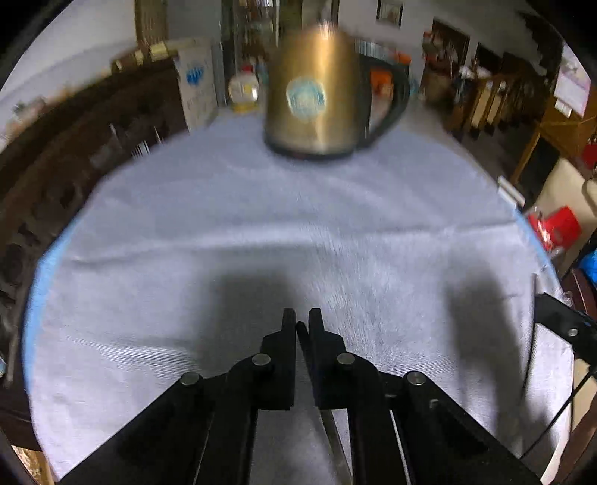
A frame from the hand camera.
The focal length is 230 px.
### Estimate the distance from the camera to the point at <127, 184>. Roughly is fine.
It's 290 millimeters away.

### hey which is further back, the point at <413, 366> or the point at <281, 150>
I think the point at <281, 150>.

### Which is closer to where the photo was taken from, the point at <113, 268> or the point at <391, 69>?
The point at <113, 268> is in front.

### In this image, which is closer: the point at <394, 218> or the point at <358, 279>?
The point at <358, 279>.

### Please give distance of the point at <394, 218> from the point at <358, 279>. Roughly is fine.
It comes to 106 millimeters.

